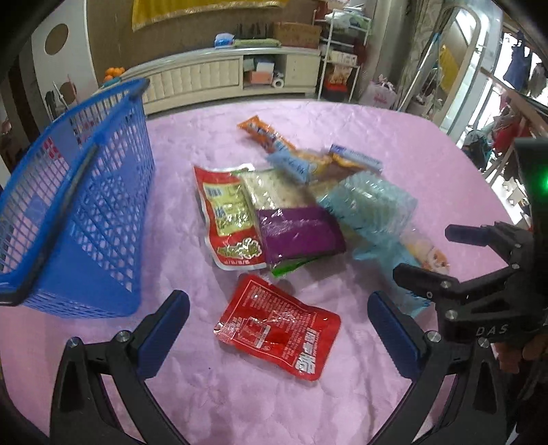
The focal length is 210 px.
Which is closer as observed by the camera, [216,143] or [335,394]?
[335,394]

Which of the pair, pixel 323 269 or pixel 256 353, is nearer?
pixel 256 353

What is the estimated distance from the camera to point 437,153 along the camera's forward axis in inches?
13.57

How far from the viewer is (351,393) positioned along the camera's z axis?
122 millimetres

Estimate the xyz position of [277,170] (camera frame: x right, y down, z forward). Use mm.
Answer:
(1, -66, 231)

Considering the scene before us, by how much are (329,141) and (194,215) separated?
232 millimetres

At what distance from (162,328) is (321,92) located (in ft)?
5.841

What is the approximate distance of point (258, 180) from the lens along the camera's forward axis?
0.219 meters

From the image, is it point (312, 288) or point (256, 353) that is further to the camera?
point (312, 288)

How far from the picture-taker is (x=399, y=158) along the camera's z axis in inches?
12.00

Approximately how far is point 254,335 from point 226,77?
1542mm

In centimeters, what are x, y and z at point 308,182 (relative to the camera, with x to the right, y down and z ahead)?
(3.2, -4.8, 21.0)

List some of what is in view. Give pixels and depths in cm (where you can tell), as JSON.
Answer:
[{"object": "small red packet", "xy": [279, 327], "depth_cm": 14.7}, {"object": "blue plastic basket", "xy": [72, 205]}, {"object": "pink tablecloth", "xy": [377, 130], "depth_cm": 35.3}, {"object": "white TV cabinet", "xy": [219, 75], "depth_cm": 111.5}, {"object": "red-and-yellow packet", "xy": [228, 219], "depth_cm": 19.6}, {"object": "purple packet", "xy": [298, 234], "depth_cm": 17.2}]

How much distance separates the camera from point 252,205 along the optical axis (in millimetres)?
198

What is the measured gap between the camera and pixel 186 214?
8.21 inches

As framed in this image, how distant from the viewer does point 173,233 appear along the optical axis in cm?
19.4

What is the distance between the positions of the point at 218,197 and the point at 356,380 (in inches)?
8.52

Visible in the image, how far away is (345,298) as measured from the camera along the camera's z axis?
0.559 ft
